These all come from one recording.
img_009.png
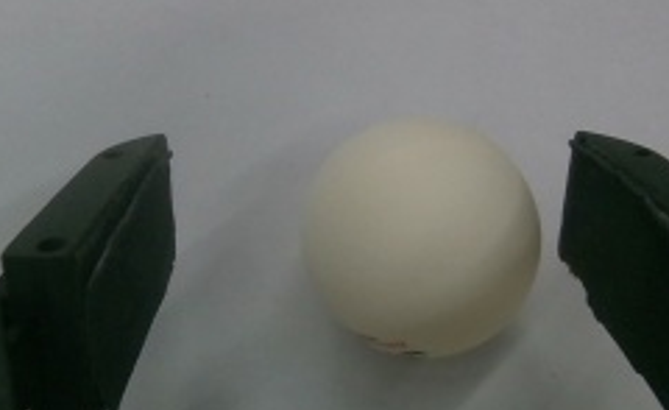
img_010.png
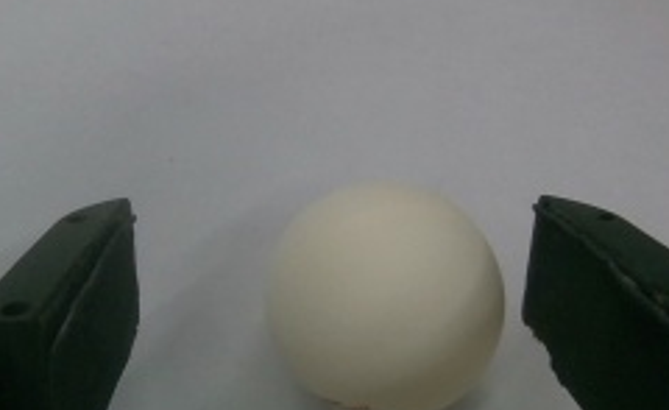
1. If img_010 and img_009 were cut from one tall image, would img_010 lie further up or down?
up
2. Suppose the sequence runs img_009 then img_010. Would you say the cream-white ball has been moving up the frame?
no
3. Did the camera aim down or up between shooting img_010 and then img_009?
down
